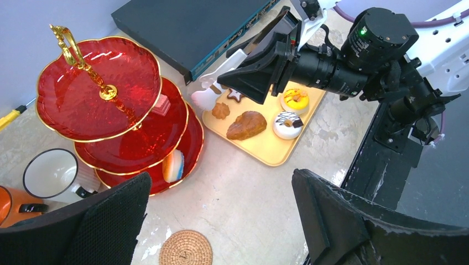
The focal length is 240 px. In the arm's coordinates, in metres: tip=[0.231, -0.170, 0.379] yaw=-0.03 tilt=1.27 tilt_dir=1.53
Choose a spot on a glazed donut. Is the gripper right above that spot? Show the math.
Glazed donut: pixel (287, 121)
Going straight down, the gripper lands at: (226, 223)
Offset right in the image ~ 0.131 m
Offset up in the image ~ 0.215 m
Image right, in the arm's axes = (cos(yaw), sin(yaw)) = (cos(-0.03), sin(-0.03)) = (1.000, -0.030)
Image up, in the arm's axes = (-sin(yaw), cos(yaw)) = (0.030, 1.000)
Move = offset right * image right + offset up * image up = 0.131 * (1.000, -0.030) + 0.215 * (0.030, 1.000) = (0.137, 0.211) m
New position = tip + move = (0.231, -0.170) + (0.137, 0.211) = (0.368, 0.041) m
Distance to move = sqrt(0.137**2 + 0.211**2) = 0.252 m
Lined up (within 0.02 m)? 0.252 >= 0.02, so no
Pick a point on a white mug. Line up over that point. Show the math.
White mug: pixel (61, 180)
Going straight down, the gripper lands at: (226, 223)
Offset right in the image ~ -0.302 m
Offset up in the image ~ 0.063 m
Image right, in the arm's axes = (cos(yaw), sin(yaw)) = (cos(-0.03), sin(-0.03)) = (1.000, -0.030)
Image up, in the arm's axes = (-sin(yaw), cos(yaw)) = (0.030, 1.000)
Move = offset right * image right + offset up * image up = -0.302 * (1.000, -0.030) + 0.063 * (0.030, 1.000) = (-0.300, 0.072) m
New position = tip + move = (0.231, -0.170) + (-0.300, 0.072) = (-0.069, -0.098) m
Distance to move = sqrt((-0.300)**2 + 0.072**2) = 0.309 m
Lined up before moving (within 0.02 m)? 0.309 >= 0.02, so no
